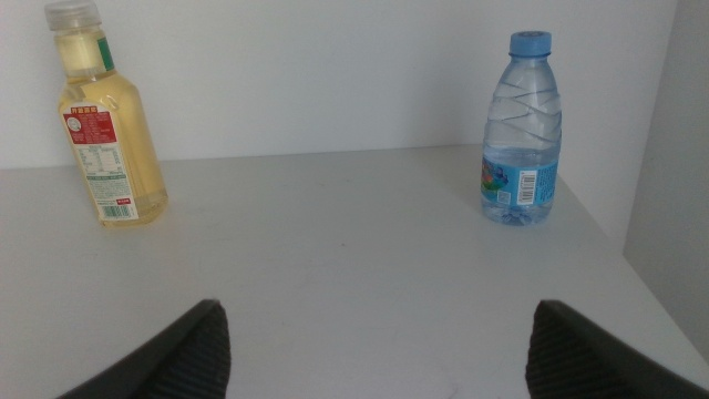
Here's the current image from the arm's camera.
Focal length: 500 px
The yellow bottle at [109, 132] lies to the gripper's left.
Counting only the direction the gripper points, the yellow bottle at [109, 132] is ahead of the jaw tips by 14 in.
